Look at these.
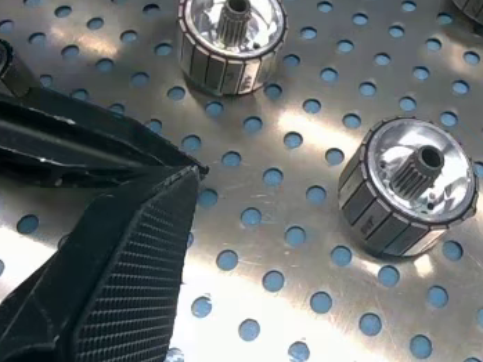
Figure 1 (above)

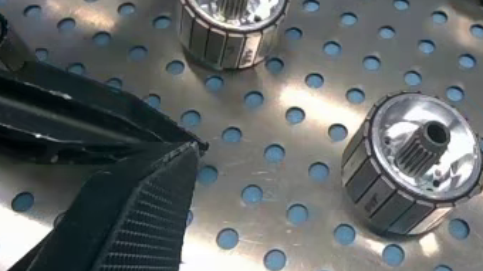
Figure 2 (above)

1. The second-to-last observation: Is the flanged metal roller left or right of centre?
right
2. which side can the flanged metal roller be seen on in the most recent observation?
right
